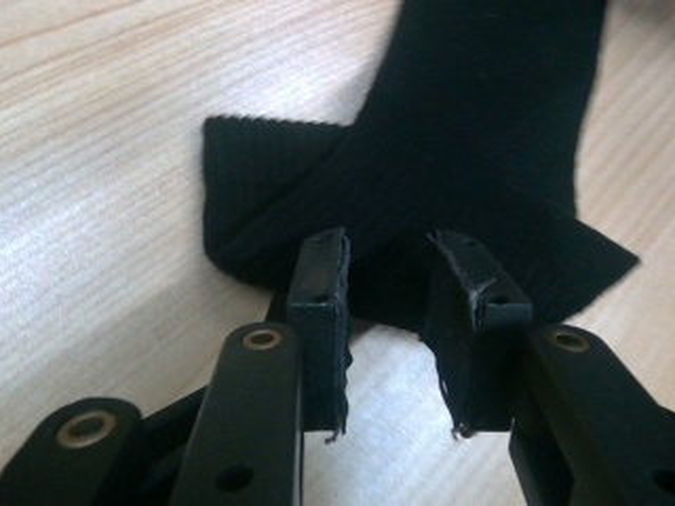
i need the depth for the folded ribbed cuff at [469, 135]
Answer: 5.6 inches.
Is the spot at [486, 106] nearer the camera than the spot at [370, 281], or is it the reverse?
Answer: The spot at [370, 281].
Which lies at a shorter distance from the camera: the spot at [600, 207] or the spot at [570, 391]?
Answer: The spot at [570, 391].
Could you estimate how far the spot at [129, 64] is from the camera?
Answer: 4.9 inches.
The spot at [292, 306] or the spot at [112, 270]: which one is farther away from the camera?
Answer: The spot at [112, 270].
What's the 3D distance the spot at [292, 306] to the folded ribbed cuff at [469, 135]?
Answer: 3.8 inches.
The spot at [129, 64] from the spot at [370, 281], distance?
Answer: 3.5 inches.
